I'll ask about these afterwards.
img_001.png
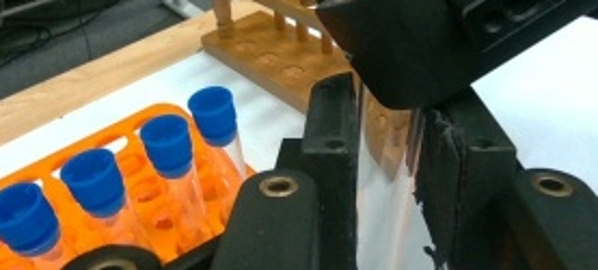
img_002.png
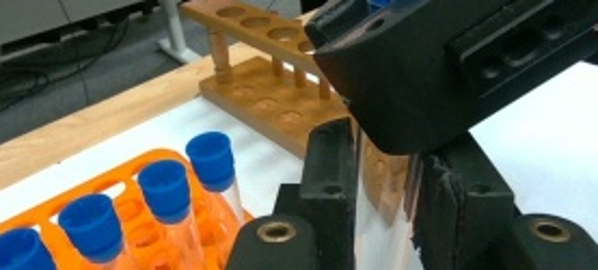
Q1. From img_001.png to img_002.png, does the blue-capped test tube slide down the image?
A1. Yes

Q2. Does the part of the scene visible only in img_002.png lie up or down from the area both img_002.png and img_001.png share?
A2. Up

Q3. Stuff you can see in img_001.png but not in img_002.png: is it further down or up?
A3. Down

